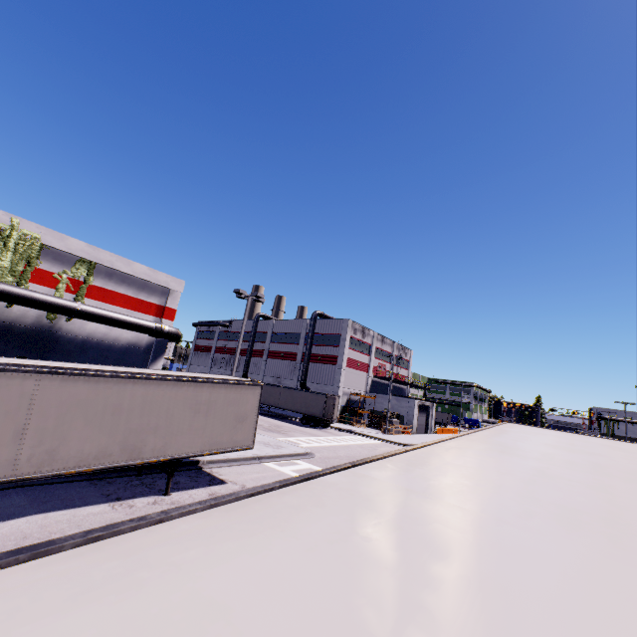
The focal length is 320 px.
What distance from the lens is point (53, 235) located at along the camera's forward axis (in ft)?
64.3

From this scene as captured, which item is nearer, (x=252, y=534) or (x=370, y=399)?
(x=252, y=534)

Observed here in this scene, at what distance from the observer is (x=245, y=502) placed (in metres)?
1.61

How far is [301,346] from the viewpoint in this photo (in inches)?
2031

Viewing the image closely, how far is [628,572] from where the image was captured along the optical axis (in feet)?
4.50

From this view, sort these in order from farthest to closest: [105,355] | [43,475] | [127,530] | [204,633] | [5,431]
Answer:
[105,355], [43,475], [5,431], [127,530], [204,633]

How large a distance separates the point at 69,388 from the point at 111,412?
1354 mm

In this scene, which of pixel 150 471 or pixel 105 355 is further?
pixel 105 355

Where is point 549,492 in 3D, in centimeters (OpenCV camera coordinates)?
(177, 133, 244)

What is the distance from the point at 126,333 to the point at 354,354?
3265 centimetres

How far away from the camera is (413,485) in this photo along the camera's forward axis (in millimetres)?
2203

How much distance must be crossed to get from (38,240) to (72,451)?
16580 millimetres

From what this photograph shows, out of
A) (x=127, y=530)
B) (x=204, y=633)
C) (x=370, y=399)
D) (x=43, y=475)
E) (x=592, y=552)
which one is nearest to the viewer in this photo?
(x=204, y=633)

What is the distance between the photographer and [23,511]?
27.7 ft

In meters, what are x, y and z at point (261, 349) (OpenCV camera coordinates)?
(-10.34, 5.66, 57.53)

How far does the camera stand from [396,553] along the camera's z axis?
4.25 feet

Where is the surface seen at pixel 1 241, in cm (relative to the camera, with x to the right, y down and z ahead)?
(-1767, -430, 1775)

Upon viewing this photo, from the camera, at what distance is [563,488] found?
8.52 ft

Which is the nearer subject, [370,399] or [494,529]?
[494,529]

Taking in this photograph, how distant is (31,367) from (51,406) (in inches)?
44.4

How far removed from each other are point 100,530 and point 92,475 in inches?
532

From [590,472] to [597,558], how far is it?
2.51 m

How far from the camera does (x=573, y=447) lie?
16.7 ft
